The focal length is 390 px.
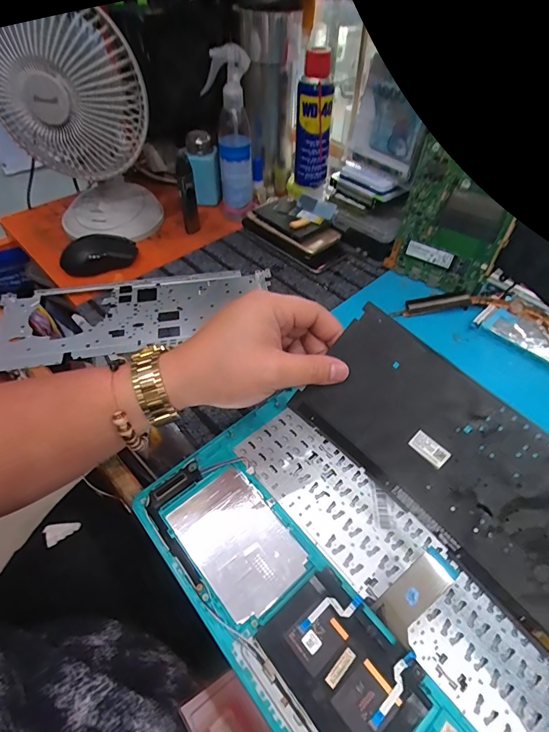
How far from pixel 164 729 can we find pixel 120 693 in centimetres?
4.0

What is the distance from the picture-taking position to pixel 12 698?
0.743 feet

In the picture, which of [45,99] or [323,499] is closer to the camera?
[323,499]

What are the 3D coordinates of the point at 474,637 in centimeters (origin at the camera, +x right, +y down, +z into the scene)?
(14.2, 19.3, 27.9)

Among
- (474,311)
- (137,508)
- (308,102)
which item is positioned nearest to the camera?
(137,508)

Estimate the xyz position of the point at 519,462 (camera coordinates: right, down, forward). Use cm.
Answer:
(17.0, 6.7, 27.3)

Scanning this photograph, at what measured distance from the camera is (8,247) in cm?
68.3

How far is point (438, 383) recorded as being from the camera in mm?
301

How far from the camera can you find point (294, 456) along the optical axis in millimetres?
368

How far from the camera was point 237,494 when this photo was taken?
346mm

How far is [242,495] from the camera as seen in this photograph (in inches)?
13.58

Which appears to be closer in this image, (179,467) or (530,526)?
(530,526)

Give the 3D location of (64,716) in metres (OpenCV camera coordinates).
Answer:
(-0.134, 0.224, 0.251)

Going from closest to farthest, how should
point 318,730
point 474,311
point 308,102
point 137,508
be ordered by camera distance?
point 318,730
point 137,508
point 474,311
point 308,102

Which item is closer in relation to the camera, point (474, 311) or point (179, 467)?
point (179, 467)

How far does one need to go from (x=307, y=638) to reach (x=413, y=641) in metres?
0.075

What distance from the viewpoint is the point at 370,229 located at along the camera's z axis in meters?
0.549

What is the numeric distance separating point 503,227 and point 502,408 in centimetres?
28.5

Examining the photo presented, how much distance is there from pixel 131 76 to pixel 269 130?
228mm

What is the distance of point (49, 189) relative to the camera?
2.540 ft

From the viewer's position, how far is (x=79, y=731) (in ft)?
0.822

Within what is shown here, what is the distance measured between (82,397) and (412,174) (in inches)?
18.82

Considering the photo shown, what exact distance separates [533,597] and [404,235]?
428 millimetres
